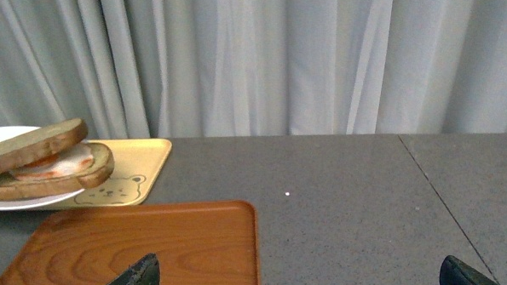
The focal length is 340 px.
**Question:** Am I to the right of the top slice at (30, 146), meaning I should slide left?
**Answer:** Yes

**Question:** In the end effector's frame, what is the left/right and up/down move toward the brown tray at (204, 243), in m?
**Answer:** Left: 0.10 m / down: 0.22 m

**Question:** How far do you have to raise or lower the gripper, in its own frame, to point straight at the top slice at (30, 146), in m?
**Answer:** Down: 0.09 m

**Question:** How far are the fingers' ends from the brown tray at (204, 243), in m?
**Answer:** 0.37 m

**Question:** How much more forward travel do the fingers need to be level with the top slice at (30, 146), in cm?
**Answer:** 30 cm

